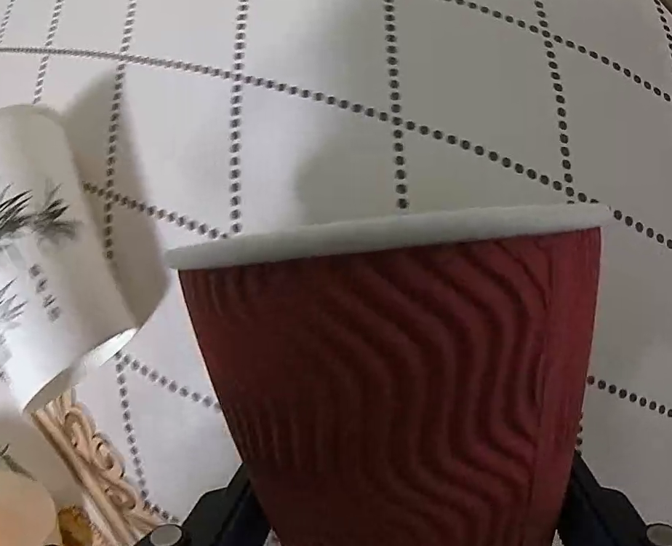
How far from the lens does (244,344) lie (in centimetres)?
6.5

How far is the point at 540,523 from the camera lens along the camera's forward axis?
68mm

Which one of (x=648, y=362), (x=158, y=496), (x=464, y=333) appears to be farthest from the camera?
(x=158, y=496)

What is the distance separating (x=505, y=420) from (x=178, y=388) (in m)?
0.123

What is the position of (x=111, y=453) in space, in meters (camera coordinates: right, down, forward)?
(-0.095, 0.069, 0.155)

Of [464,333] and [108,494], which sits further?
[108,494]

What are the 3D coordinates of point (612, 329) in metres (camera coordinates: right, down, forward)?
(0.089, 0.017, 0.125)

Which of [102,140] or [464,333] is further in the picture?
[102,140]

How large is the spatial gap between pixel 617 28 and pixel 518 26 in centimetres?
4.1

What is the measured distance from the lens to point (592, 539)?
6.6 cm

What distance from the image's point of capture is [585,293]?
0.060 m

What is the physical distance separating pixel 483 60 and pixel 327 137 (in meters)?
0.059

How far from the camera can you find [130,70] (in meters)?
0.159

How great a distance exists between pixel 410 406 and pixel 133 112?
158 millimetres

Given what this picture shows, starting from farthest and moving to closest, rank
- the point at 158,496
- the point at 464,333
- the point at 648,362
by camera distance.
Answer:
1. the point at 158,496
2. the point at 648,362
3. the point at 464,333

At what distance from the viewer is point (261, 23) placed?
14.9cm

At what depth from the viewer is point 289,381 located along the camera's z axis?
6.3 cm

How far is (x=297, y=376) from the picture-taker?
0.202 ft

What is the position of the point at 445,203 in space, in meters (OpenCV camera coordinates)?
(0.034, -0.022, 0.136)

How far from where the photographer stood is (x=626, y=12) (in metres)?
0.126

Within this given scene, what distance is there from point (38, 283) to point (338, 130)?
0.105 meters

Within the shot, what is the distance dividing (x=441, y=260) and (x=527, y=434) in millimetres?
32

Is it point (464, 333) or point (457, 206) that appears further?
point (457, 206)
